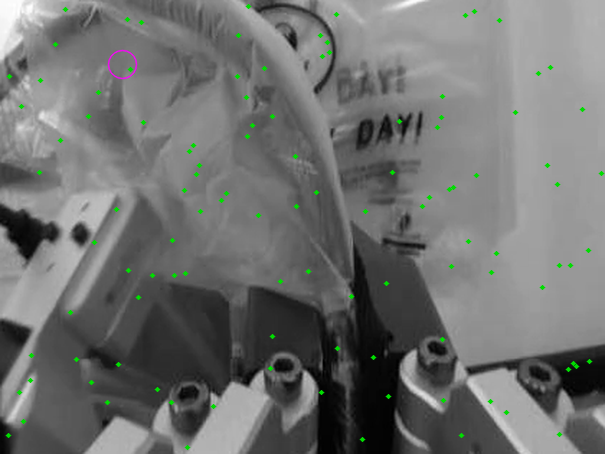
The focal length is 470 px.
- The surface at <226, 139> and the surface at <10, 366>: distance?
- 3.1 inches
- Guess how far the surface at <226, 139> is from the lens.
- 4.8 inches
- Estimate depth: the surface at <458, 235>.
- 14.1 inches
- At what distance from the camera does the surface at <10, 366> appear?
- 5.0 inches
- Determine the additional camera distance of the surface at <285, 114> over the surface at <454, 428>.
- 1.2 inches
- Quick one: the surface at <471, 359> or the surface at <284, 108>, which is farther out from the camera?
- the surface at <471, 359>
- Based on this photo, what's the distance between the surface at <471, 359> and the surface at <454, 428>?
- 18.3 inches
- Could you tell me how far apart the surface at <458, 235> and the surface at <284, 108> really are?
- 10.7 inches
